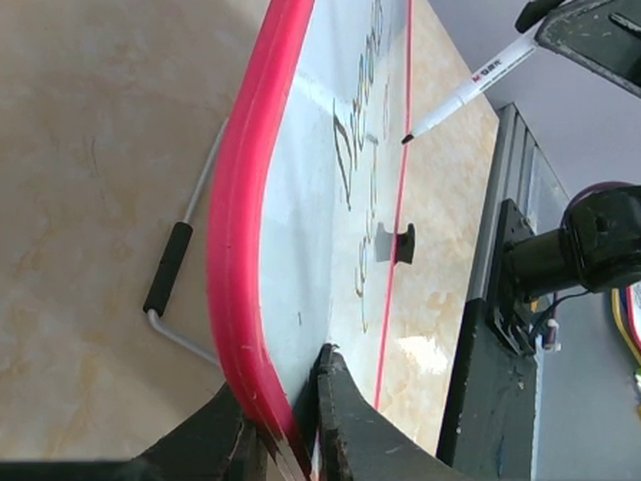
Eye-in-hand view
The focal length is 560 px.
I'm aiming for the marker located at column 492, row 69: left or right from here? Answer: right
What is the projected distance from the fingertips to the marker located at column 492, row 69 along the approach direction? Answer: 18.2 cm
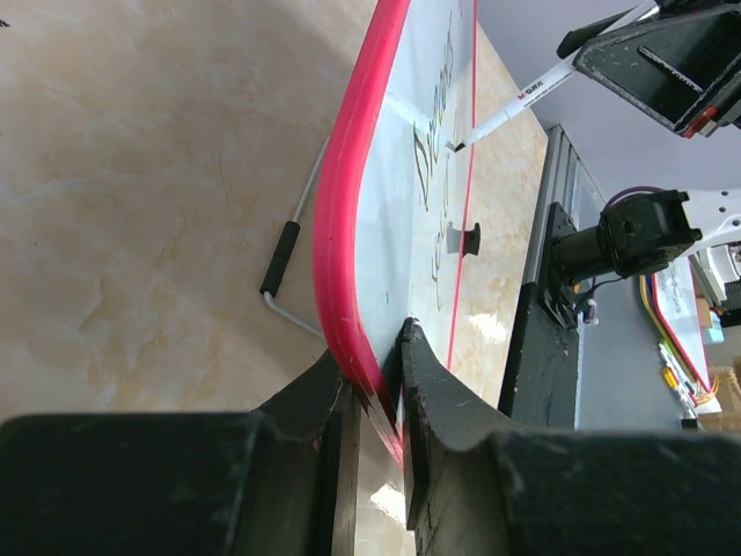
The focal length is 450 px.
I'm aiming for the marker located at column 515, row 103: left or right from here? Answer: right
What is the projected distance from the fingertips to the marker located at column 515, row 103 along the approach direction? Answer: 16.3 cm
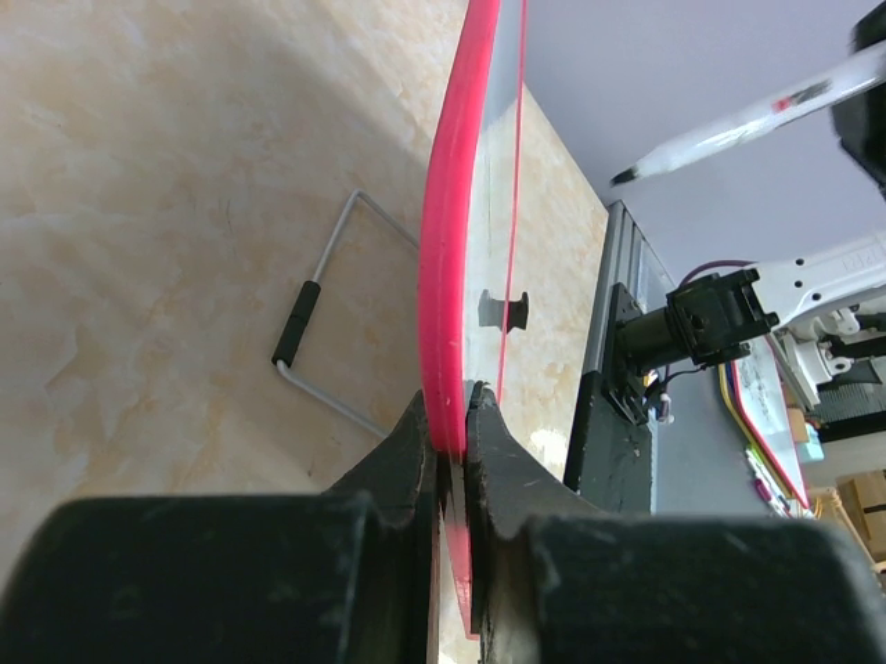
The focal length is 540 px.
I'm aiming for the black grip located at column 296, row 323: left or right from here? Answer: left
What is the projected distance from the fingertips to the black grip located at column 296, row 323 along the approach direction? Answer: 10.3 cm
